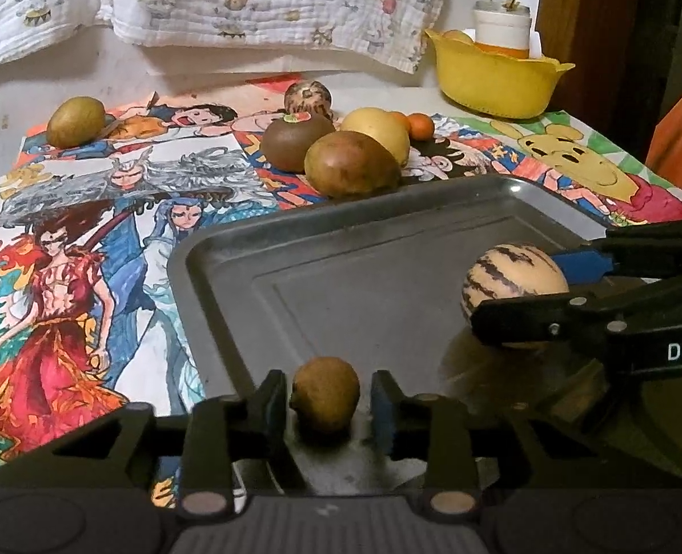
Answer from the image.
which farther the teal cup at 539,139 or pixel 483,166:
No teal cup visible.
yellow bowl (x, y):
496,81
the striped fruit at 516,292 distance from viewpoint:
170 millimeters.
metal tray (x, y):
381,257
